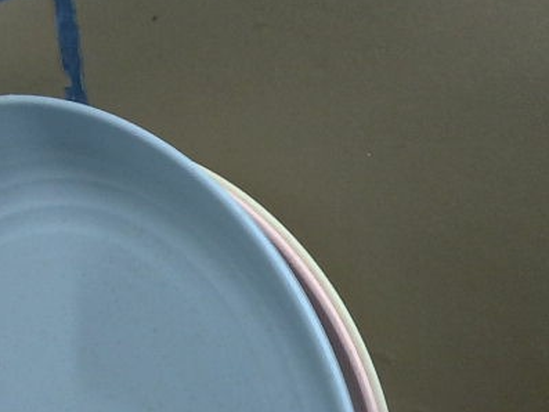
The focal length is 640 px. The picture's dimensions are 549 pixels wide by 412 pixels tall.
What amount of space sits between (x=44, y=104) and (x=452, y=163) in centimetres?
13.1

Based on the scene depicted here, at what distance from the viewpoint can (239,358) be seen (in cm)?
18.8

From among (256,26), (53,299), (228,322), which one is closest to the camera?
(228,322)

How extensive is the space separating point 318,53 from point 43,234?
0.11 meters

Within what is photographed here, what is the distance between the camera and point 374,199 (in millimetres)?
222

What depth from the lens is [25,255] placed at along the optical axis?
0.700 ft

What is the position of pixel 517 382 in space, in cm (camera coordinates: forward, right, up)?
(20.7, 8.0, -5.8)

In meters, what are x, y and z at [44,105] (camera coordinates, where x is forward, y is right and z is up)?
(0.193, -0.068, 0.030)

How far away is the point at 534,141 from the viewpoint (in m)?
0.21

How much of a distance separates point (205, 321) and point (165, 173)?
0.05m

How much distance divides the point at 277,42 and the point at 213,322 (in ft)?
0.34

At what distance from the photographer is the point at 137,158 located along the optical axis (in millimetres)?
197

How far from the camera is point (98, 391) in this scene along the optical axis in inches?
8.03

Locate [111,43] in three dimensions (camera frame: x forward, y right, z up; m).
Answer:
(0.255, -0.064, 0.064)

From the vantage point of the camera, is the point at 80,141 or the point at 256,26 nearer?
the point at 80,141

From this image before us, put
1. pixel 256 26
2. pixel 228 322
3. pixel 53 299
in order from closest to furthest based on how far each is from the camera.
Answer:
pixel 228 322 < pixel 53 299 < pixel 256 26

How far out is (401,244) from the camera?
219 mm

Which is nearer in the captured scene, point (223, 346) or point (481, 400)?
point (223, 346)

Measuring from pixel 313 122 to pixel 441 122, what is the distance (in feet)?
0.15

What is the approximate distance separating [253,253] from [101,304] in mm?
54

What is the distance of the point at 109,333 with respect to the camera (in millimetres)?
203

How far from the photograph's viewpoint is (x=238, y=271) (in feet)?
0.62

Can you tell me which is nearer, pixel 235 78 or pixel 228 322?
pixel 228 322
